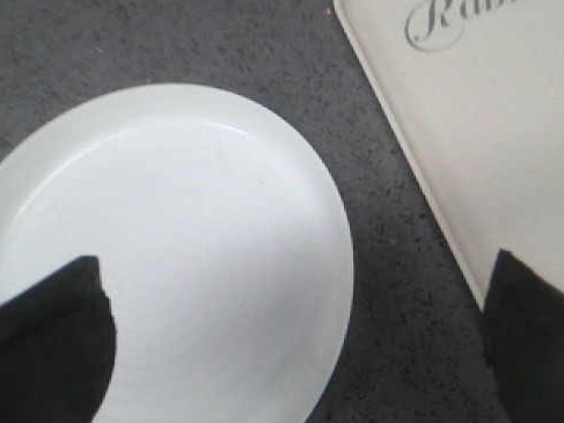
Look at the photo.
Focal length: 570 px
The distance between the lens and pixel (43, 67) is 323mm.
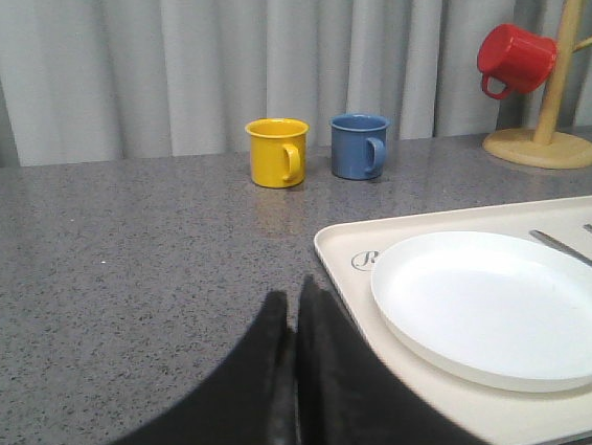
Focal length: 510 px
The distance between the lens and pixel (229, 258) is 475mm.
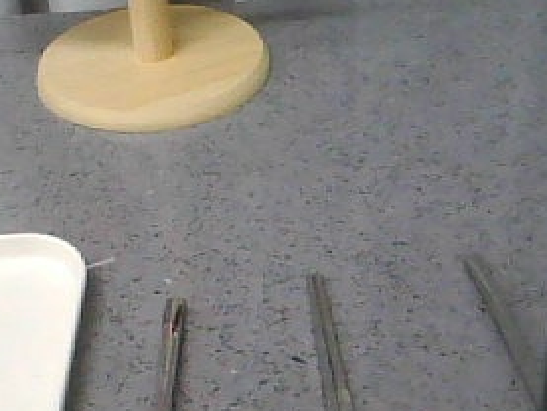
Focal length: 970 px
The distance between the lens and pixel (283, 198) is 513mm.
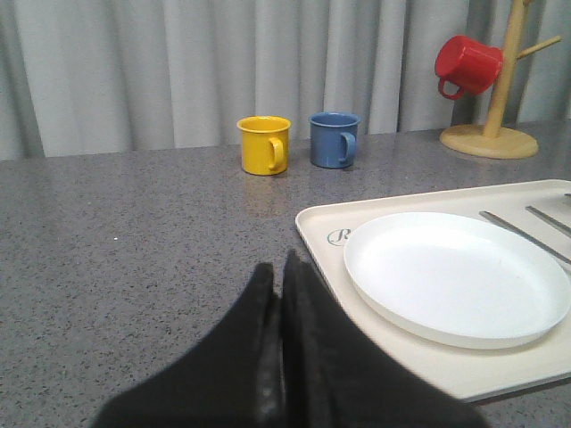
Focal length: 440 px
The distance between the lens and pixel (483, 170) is 645mm.
